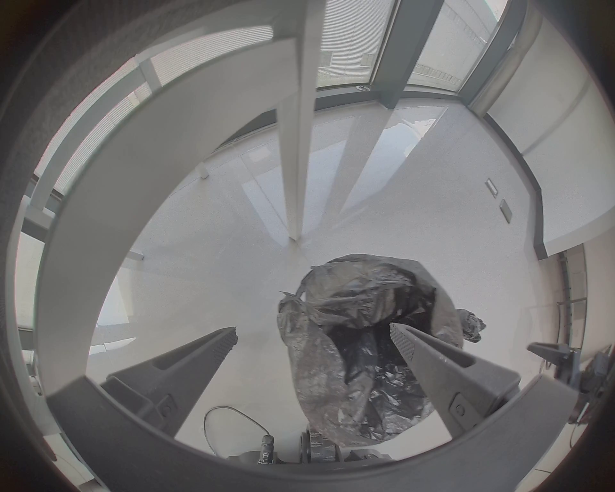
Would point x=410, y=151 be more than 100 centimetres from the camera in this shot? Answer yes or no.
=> no
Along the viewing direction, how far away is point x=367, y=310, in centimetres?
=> 18.1 centimetres
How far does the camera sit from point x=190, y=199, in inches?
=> 17.3 inches
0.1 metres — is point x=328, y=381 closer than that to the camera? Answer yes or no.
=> no
